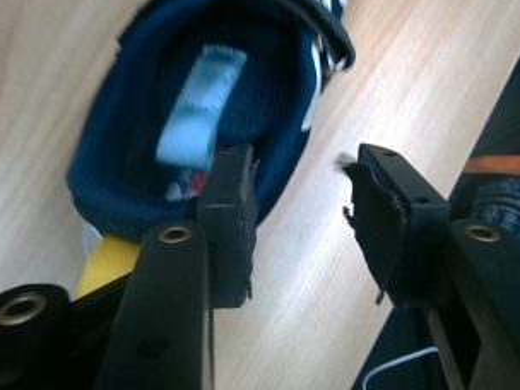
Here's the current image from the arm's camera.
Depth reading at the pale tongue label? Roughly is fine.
approx. 5 inches
